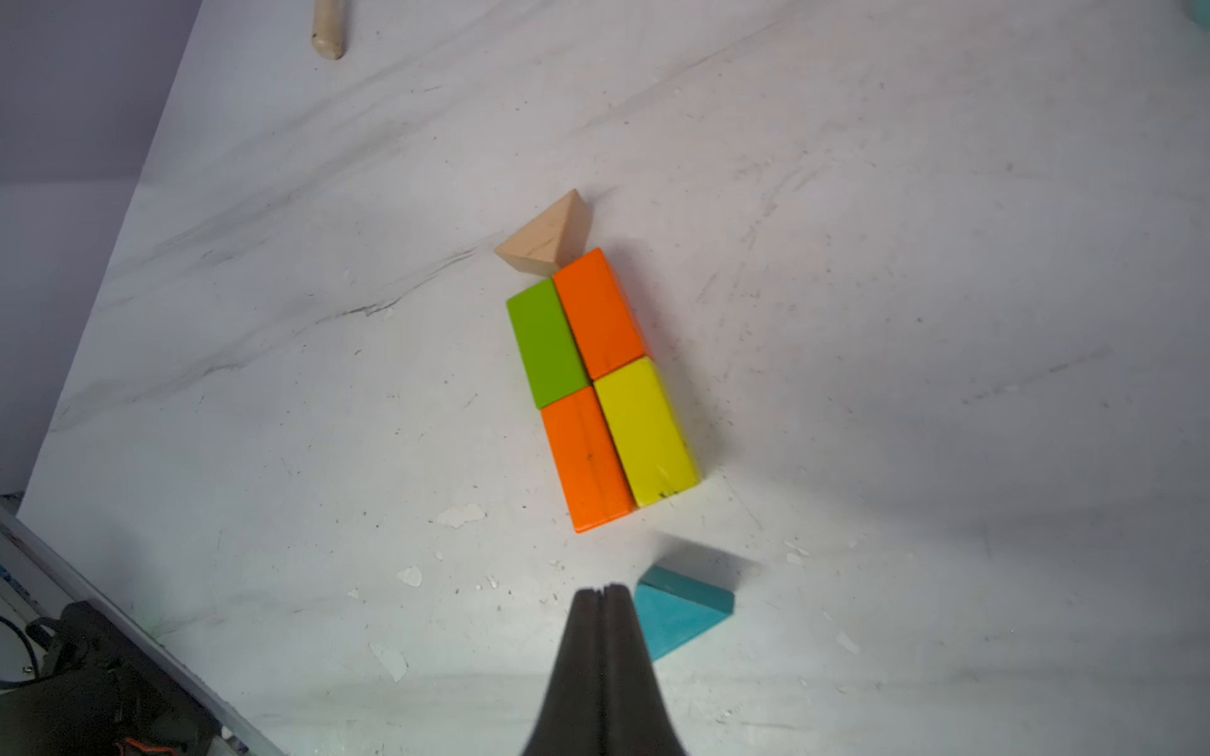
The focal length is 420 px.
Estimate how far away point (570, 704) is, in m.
0.063
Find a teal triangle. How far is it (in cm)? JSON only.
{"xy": [682, 607], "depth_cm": 18.2}
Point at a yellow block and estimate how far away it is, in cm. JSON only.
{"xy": [657, 460], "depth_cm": 19.3}
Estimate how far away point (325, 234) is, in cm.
33.6
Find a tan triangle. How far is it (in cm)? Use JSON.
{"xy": [552, 237], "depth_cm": 23.2}
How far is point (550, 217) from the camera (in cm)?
23.4
